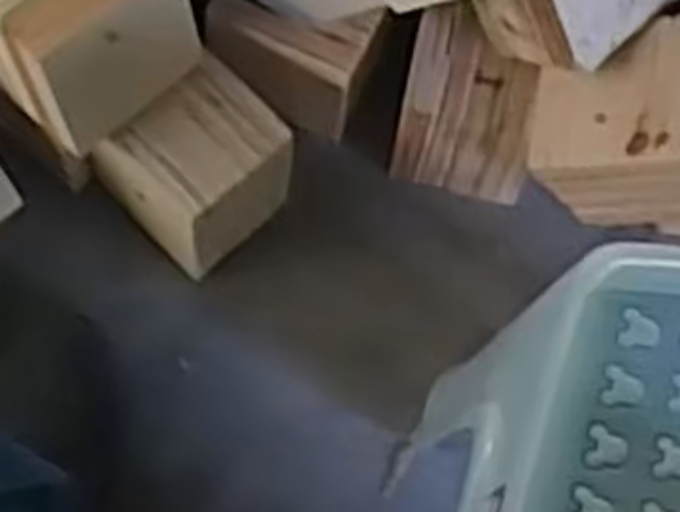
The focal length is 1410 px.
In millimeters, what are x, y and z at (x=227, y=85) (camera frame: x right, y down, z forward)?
(-65, -98, 812)

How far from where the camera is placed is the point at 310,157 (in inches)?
35.82

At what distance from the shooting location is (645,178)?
760 millimetres

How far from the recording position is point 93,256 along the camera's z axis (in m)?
0.870

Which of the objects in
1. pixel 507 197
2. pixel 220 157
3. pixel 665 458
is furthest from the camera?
pixel 507 197

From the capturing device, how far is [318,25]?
2.715ft

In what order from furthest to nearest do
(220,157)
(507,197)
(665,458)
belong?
1. (507,197)
2. (220,157)
3. (665,458)

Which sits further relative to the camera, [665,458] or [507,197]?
[507,197]

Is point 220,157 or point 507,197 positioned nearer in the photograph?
point 220,157

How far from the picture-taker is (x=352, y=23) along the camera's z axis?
2.737 ft

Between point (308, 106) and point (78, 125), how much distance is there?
18.4 cm

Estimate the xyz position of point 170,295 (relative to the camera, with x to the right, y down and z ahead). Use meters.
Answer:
(-0.105, 0.025, 0.868)

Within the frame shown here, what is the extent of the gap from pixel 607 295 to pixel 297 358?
0.357 m

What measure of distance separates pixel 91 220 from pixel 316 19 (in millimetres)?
192

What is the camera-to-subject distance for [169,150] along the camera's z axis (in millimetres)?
805

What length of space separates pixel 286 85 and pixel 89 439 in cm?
26.0

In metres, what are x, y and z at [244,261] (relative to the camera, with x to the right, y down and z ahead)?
(-0.061, 0.004, 0.896)

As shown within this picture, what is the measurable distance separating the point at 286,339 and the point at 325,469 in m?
0.089

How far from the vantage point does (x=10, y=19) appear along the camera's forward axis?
72.3 centimetres

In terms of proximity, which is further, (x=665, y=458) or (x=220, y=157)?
(x=220, y=157)

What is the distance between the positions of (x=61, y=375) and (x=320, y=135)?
22.8cm

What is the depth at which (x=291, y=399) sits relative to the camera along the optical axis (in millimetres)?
852

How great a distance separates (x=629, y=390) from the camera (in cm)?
52.4
